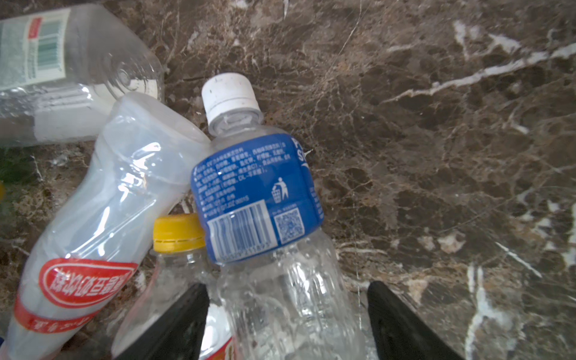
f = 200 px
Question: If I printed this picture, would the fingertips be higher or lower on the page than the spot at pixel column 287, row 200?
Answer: Lower.

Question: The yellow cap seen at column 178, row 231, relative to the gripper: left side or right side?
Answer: Left.

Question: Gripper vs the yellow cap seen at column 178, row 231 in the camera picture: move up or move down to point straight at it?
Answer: Up.

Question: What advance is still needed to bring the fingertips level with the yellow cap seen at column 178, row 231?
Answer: 24mm.

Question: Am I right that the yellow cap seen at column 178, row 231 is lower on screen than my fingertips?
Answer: No.

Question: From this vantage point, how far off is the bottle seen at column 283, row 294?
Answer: 88mm.

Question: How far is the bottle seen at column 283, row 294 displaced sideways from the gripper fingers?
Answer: Left 2mm.

